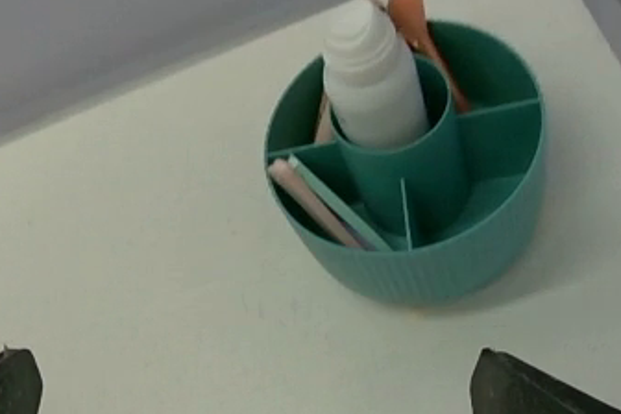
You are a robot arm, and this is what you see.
Operator: Suppose the gripper doesn't move. Would the teal tub at pixel [461, 239] need to move left to come in line with it? Return JSON.
Robot: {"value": true}
Operator: Answer right or left: which side of the gripper is the white bottle at pixel [372, 73] on in the image? Return JSON.
Robot: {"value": "right"}
Operator: Should a helper move the orange stick at pixel [414, 17] left or right, as seen here, to put it in line with the gripper? Return JSON.
Robot: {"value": "left"}
